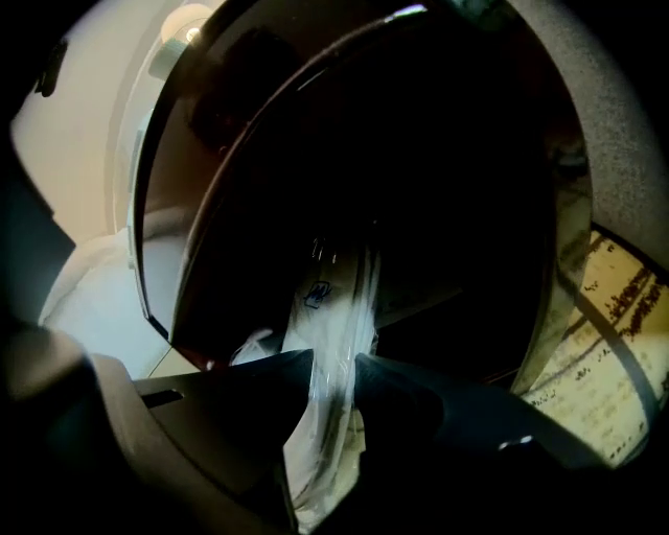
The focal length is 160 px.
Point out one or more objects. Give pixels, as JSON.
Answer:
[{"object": "plastic-wrapped slippers", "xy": [333, 302]}]

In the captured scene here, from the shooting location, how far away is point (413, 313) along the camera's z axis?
167mm

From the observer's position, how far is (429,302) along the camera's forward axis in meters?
0.162
